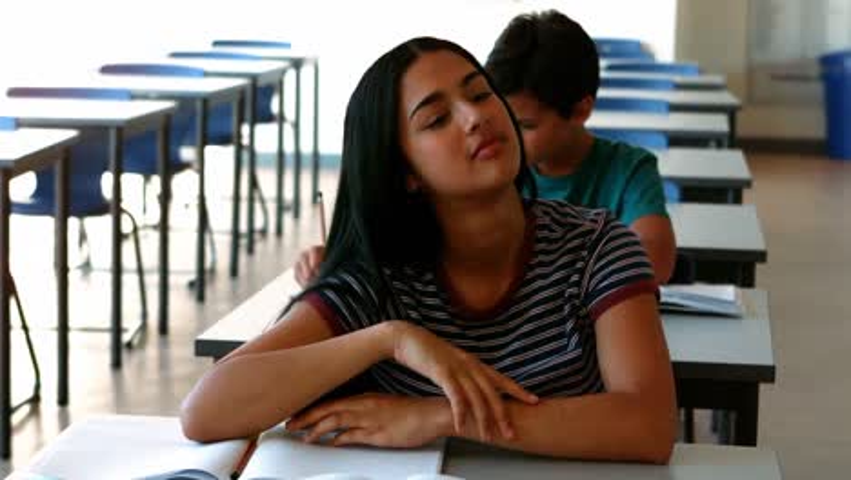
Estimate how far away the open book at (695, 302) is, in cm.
287.1
